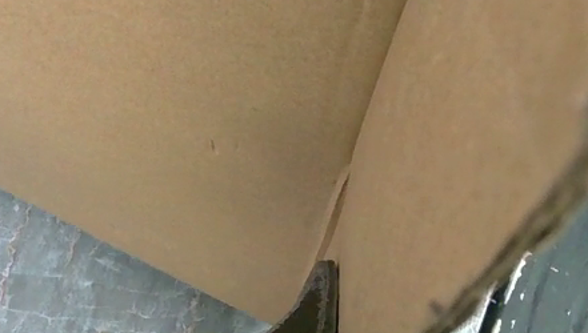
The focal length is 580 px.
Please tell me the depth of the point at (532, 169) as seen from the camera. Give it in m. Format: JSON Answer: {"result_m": 0.04}
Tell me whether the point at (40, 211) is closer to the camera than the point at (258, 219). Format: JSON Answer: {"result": false}
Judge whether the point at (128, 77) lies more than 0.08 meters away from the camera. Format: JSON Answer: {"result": true}
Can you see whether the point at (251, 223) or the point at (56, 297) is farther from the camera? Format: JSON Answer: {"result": "point at (56, 297)"}
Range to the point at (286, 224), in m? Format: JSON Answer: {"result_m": 0.17}
